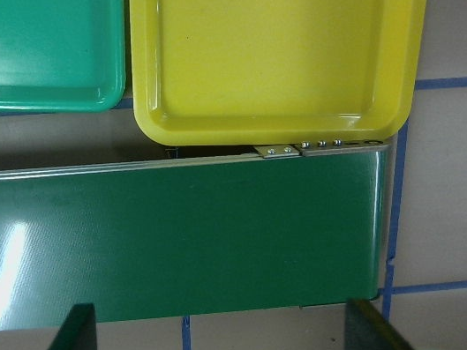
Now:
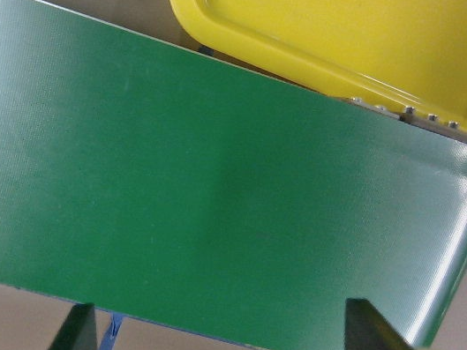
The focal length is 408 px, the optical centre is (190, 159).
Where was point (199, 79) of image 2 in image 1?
[174, 180]
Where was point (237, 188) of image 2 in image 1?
[219, 228]
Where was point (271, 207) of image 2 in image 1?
[243, 231]
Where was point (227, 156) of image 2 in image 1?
[206, 213]
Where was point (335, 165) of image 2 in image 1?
[271, 195]
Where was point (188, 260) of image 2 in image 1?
[208, 276]
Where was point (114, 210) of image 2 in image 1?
[156, 263]
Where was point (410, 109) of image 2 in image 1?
[306, 145]
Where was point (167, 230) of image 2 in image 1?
[189, 264]
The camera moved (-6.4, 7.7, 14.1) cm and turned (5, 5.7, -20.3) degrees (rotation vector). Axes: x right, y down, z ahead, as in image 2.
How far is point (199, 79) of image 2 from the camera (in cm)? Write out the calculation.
Match in image 1: (174, 180)
Lens distortion: small
With the camera's turn undone = (174, 180) rotated by (-5, -5.7, 20.3) degrees = (121, 201)
Parallax in y = 201 − 79 = 122 px
Pixels from centre = 201 − 159 = 42 px
Depth = (focal length × move down − pixels from centre × move ahead) / parallax = (408 × 7.7 − 42 × 14.1) / 122 = (3141.6 − 592.2) / 122 = 2549.4 / 122 = 20.9 cm
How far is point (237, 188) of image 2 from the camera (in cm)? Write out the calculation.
Match in image 1: (219, 228)
Lens distortion: small
With the camera's turn undone = (219, 228) rotated by (-5, -5.7, 20.3) degrees = (147, 263)
Parallax in x = 147 − 237 = -90 px
Pixels from centre = 147 − 190 = -43 px
Depth = (focal length × move right − pixels from centre × move ahead) / parallax = (408 × (-6.4) − (-43) × 14.1) / (-90) = (-2611.2 − (-606.3)) / (-90) = -2004.9 / (-90) = 22.3 cm
